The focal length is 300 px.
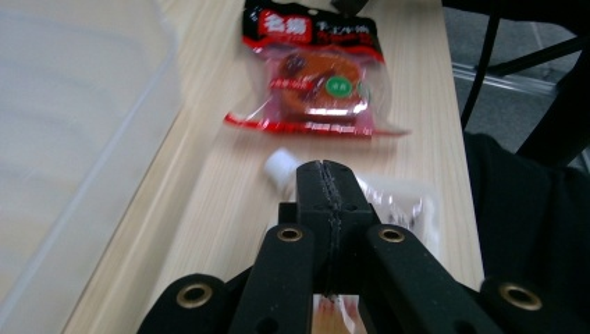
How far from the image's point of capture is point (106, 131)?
0.608ft

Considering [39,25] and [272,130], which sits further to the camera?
[39,25]

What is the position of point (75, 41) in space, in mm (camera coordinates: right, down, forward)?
(-168, -97, 231)

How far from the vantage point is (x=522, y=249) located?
24.0 cm

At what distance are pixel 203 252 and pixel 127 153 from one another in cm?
6.1

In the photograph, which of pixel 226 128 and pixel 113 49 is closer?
pixel 226 128

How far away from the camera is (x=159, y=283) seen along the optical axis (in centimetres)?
14.4

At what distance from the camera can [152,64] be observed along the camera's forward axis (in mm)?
224

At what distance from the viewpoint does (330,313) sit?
0.394 ft

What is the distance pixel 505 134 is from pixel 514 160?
105.3cm

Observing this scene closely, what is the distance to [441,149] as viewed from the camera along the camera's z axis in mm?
204

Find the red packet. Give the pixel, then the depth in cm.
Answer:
(316, 77), 19.1 cm

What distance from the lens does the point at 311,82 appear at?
0.617 feet

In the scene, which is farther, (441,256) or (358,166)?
(358,166)

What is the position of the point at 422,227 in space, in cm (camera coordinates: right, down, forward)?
(7.4, 3.5, 17.2)

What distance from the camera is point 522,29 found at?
5.063 feet

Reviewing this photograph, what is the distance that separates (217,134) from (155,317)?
0.153 metres

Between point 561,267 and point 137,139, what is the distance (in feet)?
0.984
